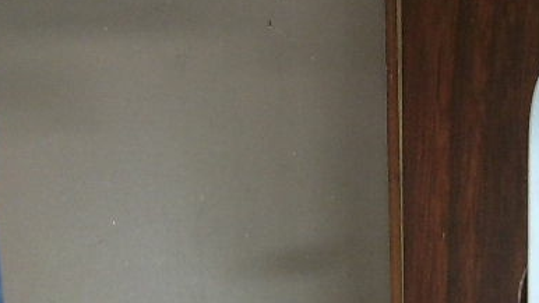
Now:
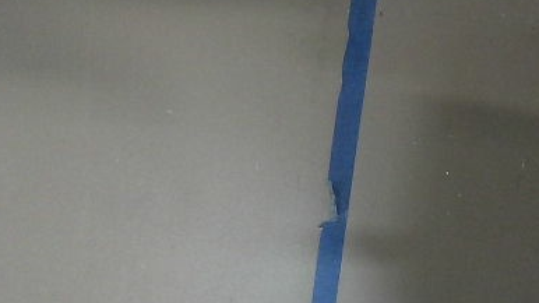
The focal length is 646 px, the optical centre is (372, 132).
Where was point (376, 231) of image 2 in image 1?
[43, 301]
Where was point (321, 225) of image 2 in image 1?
out of view
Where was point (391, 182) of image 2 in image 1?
[48, 245]
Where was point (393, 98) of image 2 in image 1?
[26, 156]
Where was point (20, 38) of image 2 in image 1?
out of view
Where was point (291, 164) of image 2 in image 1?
out of view
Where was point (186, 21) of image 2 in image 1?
out of view
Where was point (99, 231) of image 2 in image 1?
out of view
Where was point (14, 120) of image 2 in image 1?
out of view
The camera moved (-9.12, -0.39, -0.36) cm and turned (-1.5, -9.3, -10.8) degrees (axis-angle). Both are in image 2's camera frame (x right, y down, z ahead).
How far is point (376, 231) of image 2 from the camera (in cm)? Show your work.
In image 1: (43, 301)
Lens distortion: small
Without the rotation = (43, 301) rotated by (1.5, 9.3, 10.8) degrees = (145, 222)
Disparity in x = 145 - 376 = -231 px
Pixels from centre = 145 - 372 = -227 px
Depth = (focal length * move right - pixels from centre * move ahead) / disparity = (646 * (-9.12) - (-227) * (-0.36)) / (-231) = (-5891.52 - 81.72) / (-231) = -5973.24 / (-231) = 25.9 cm
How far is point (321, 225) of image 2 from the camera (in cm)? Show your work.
In image 1: out of view, so can't triangulate
Depth ≈ 25.2 cm
